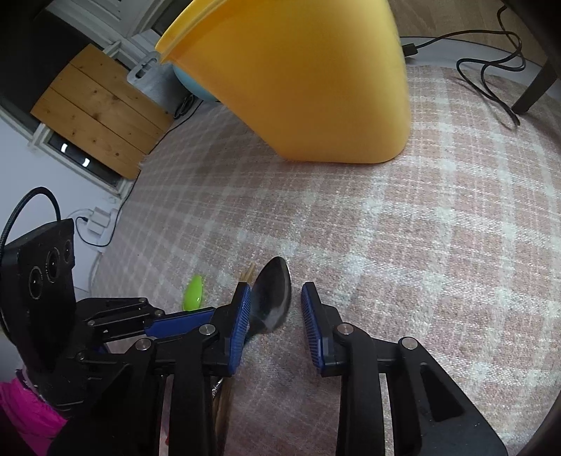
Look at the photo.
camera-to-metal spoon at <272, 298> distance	12 cm
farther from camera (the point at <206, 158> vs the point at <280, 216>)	the point at <206, 158>
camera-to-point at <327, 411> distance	9 cm
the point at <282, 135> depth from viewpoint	14 cm
